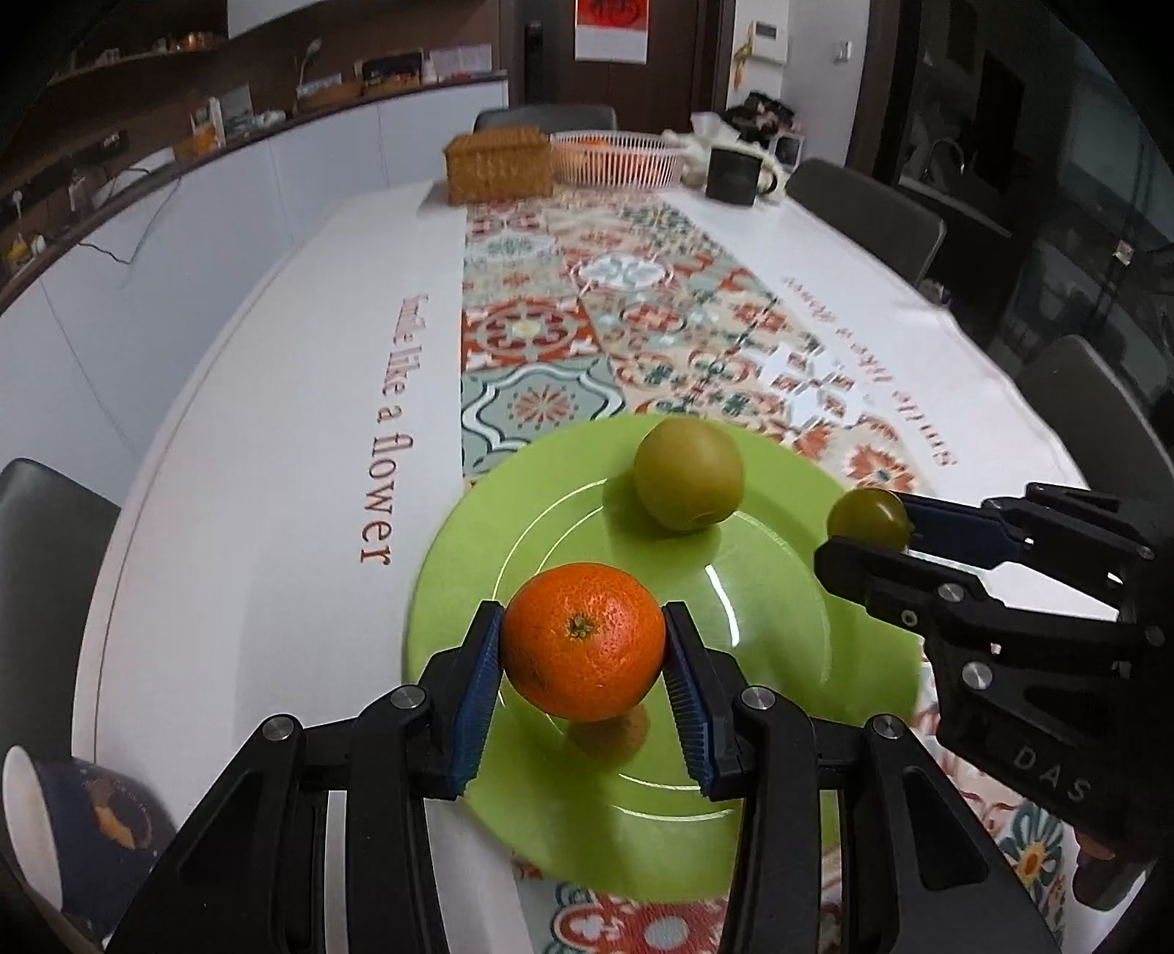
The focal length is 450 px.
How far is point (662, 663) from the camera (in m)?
0.105
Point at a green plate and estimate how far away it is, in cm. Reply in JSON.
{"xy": [770, 631], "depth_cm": 17.8}
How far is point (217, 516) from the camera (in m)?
0.214
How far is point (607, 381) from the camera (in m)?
0.283
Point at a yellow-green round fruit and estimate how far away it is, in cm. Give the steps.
Position in the image: (689, 473)
Edge pixels: (688, 416), (688, 533)
Size in the image = 533 - 416 = 117 px
True size ≈ 5.0 cm
Depth = focal length · true size / size in the image = 450 · 5.0 / 117 = 19.2 cm
